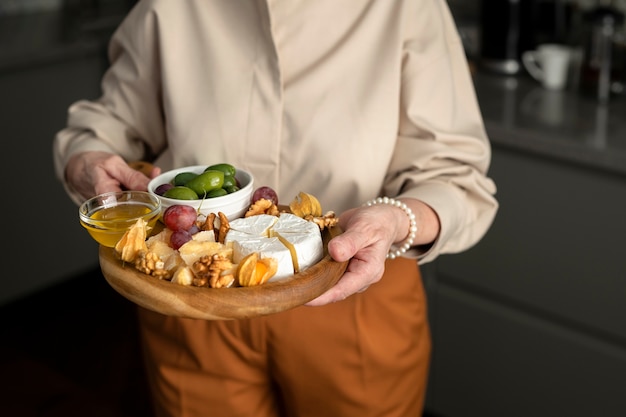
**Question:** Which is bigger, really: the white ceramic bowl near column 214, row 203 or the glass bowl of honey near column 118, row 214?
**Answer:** the white ceramic bowl

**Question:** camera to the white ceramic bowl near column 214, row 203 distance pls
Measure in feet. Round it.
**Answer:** roughly 4 feet

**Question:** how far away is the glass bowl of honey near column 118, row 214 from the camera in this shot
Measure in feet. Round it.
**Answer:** roughly 4 feet

